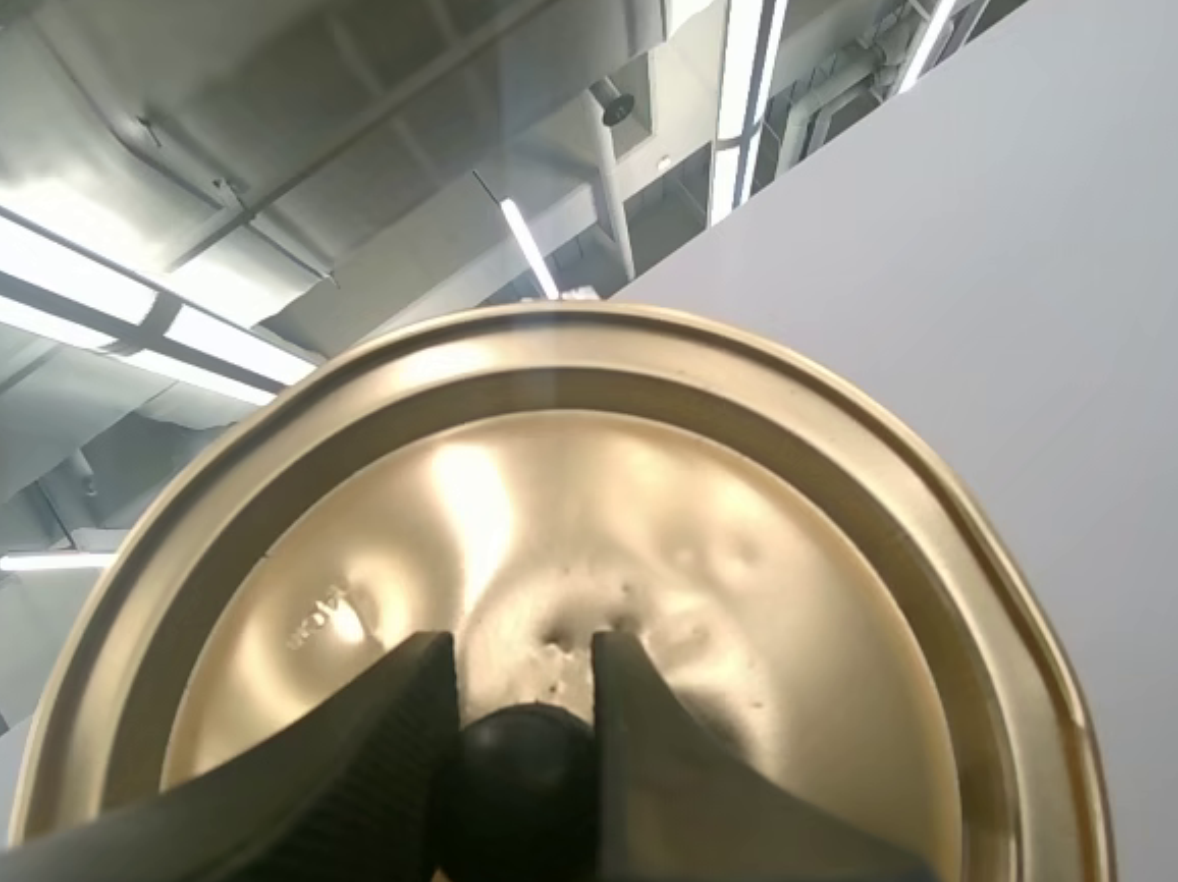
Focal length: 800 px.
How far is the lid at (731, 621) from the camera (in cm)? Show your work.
Actual size: about 15.2 cm
Edges: (126, 548), (1062, 661)
Size in pixels = sqrt((1062 - 126)^2 + (661 - 548)^2) = 943 px
Depth = focal length * actual size / size in pixels = 800 * 15.2 / 943 = 12.9 cm
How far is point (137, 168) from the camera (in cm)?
174.7
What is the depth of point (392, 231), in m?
2.339
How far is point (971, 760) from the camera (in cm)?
12.2
